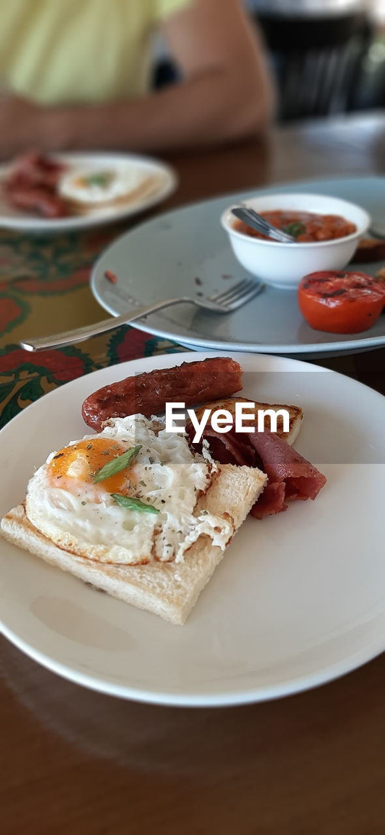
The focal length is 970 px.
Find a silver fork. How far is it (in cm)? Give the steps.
Position in the image: (125, 318)
Edge pixels: (21, 346), (262, 286)
Span in the image = √((262 - 21)² + (346 - 286)²) = 248 px
Physical span ≈ 18.0 cm
Depth = focal length · physical span / span in the image = 970 · 18.0 / 248 = 70.4 cm
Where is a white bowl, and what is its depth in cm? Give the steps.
Position in the image: (295, 255)
Edge pixels: (233, 251), (369, 224)
Span in the image = √((369 - 233)² + (251 - 224)²) = 139 px
Physical span ≈ 10.3 cm
Depth = focal length · physical span / span in the image = 970 · 10.3 / 139 = 71.9 cm
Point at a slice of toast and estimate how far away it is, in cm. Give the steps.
Position in the image: (257, 406)
Edge pixels: (200, 406), (301, 424)
Span in the image = √((301 - 200)² + (424 - 406)²) = 103 px
Physical span ≈ 6.1 cm
Depth = focal length · physical span / span in the image = 970 · 6.1 / 103 = 57.4 cm
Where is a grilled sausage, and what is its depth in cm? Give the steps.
Position in the image: (164, 390)
Edge pixels: (82, 410), (241, 370)
Span in the image = √((241 - 82)² + (410 - 370)²) = 164 px
Physical span ≈ 10.1 cm
Depth = focal length · physical span / span in the image = 970 · 10.1 / 164 = 59.7 cm
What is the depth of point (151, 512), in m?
0.496
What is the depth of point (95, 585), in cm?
48.9
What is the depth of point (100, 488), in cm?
51.0
